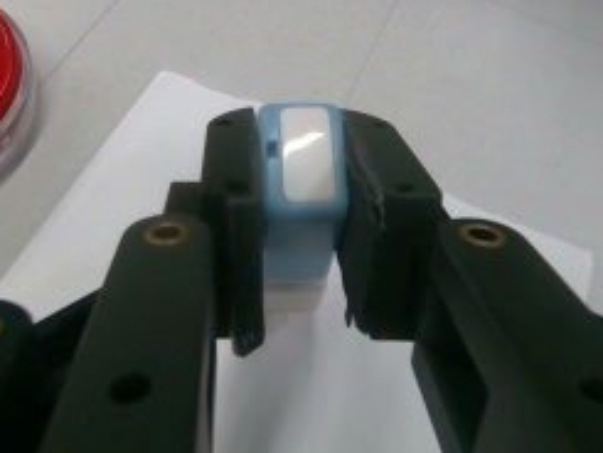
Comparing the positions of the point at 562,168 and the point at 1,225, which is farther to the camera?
the point at 562,168

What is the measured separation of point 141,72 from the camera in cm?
17.4

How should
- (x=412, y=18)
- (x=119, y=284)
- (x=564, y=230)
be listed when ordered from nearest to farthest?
(x=119, y=284), (x=564, y=230), (x=412, y=18)

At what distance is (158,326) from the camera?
6.1cm

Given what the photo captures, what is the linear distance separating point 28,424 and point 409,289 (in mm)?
60

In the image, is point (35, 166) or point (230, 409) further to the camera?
point (35, 166)

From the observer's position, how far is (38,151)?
154 mm

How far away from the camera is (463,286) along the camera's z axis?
7.2cm

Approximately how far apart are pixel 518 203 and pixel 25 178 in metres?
0.153

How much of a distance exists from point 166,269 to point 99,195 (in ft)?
0.288

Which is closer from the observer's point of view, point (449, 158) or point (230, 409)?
point (230, 409)

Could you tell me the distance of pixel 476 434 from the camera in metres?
0.073

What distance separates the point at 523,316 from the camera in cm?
6.6

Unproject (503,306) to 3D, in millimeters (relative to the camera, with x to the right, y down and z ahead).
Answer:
(24, 10, 67)

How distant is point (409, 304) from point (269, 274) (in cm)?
3.3

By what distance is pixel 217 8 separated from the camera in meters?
0.194

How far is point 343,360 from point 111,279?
0.084 m

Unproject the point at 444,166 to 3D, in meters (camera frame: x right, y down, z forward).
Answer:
(0.046, -0.020, 0.178)

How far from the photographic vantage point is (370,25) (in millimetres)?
203

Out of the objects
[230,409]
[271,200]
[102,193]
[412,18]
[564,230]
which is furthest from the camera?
[412,18]

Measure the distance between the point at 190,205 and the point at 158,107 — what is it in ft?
0.275

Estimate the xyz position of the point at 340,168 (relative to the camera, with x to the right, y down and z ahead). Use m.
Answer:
(0.007, -0.011, 0.101)

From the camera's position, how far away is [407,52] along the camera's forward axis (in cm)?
19.9
